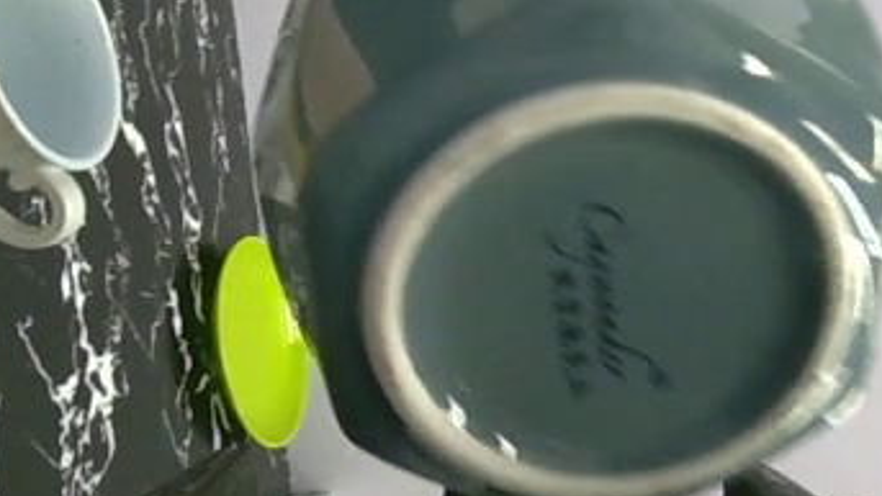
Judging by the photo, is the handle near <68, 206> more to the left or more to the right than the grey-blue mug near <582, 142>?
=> left
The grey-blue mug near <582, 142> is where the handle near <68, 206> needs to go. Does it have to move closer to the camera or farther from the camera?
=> closer
